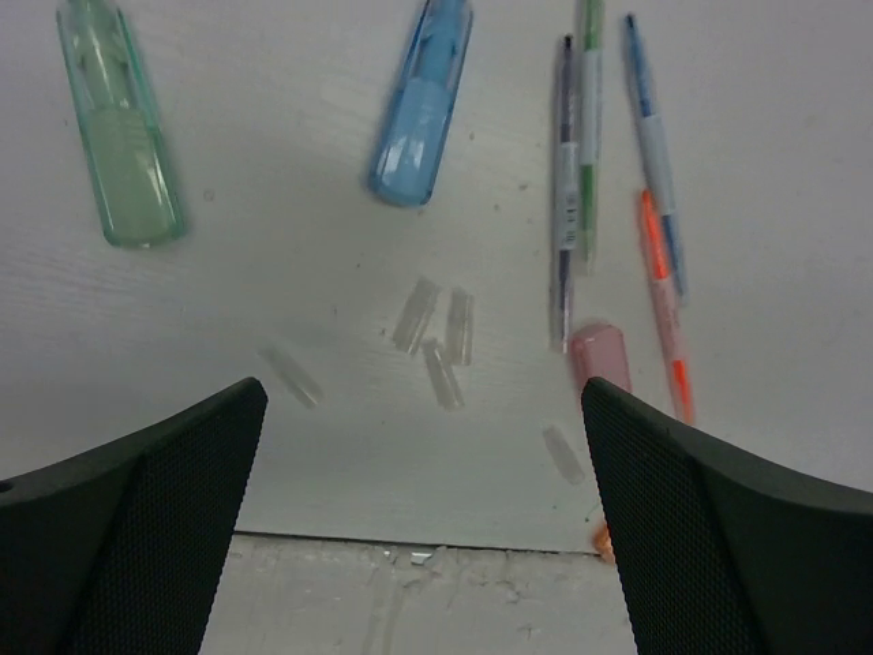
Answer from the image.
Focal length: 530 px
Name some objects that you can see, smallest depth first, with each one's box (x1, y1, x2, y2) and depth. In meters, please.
green plastic bottle: [57, 0, 186, 248], 0.190 m
clear plastic strip: [259, 347, 323, 408], 0.235 m
green pen: [580, 0, 604, 274], 0.236 m
blue pen: [552, 35, 580, 352], 0.246 m
clear plastic strip: [391, 277, 441, 355], 0.247 m
clear plastic strip: [446, 288, 473, 366], 0.252 m
blue pen: [626, 14, 687, 304], 0.257 m
clear plastic strip: [421, 340, 464, 411], 0.257 m
pink plastic object: [569, 322, 632, 392], 0.270 m
orange pen: [641, 190, 694, 424], 0.279 m
clear plastic strip: [543, 426, 584, 484], 0.290 m

